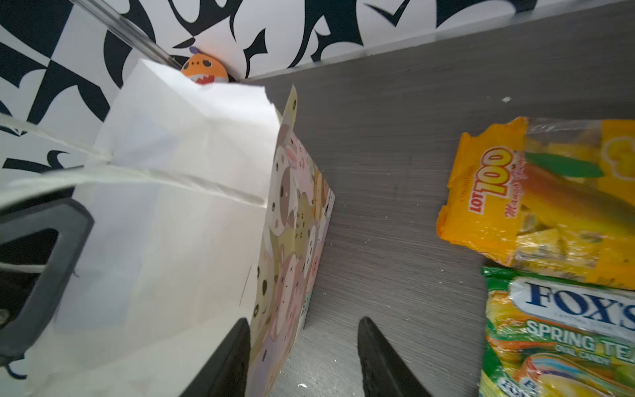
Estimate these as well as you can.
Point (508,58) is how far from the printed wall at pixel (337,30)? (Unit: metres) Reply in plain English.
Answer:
I get 0.276 m.
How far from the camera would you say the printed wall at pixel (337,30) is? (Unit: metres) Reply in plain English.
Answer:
That's 0.426 m.
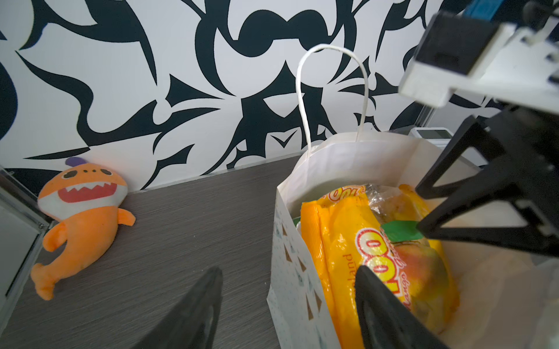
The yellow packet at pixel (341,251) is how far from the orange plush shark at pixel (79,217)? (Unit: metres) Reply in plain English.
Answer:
I get 0.467 m.
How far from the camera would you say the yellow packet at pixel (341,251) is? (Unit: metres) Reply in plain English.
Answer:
That's 0.161 m.
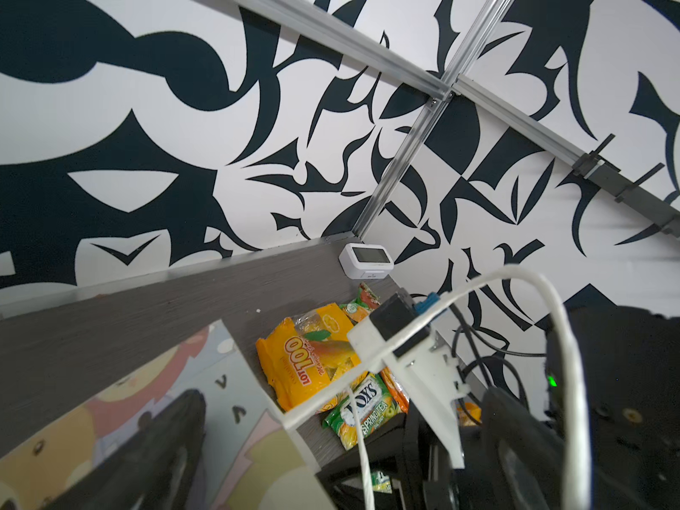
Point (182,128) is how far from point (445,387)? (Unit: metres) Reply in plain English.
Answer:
I get 0.408 m.
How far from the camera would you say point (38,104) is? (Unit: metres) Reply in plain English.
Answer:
That's 0.272 m.
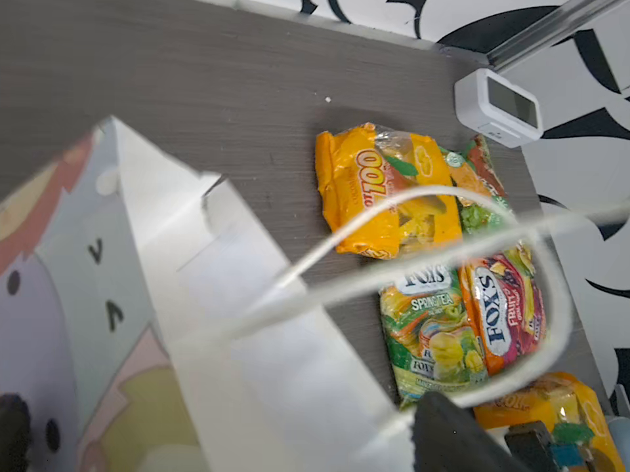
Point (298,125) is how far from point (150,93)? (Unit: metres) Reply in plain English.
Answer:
I get 0.186 m.
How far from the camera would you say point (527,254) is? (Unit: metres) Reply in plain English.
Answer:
That's 0.685 m.
